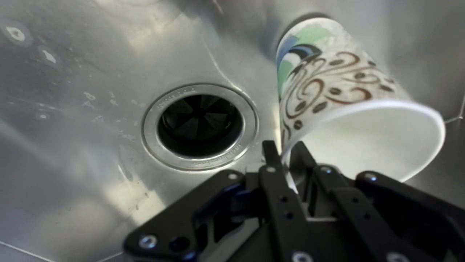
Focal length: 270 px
**Reply with right or left: which side of the drain seen at (201, 123) is the cup seen at (333, 77) on in the image?**
right

**Is the drain seen at (201, 123) narrow enough to grasp if the fingers open to 200 millimetres?**
yep

**The drain seen at (201, 123) is the goal: which vertical direction on screen gets the cup seen at (333, 77) there?**
down

**If the robot picked up the drain seen at (201, 123) and carried it to the cup seen at (333, 77), would that object end up farther from the camera or closer to it than where it started?**
closer

